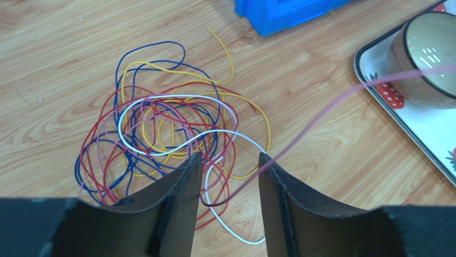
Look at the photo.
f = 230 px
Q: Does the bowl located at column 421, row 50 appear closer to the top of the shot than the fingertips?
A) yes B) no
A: A
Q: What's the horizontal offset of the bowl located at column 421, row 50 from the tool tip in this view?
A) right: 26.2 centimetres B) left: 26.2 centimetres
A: A
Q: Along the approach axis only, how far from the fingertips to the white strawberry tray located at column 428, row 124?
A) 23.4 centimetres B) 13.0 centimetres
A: B
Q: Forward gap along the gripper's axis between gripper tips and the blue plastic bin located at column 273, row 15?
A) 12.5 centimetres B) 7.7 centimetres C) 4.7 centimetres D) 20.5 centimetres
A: D
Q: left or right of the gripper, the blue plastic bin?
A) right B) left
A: A
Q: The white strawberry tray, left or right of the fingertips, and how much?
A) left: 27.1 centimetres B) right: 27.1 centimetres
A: B
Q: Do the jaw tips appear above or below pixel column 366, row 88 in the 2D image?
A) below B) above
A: A
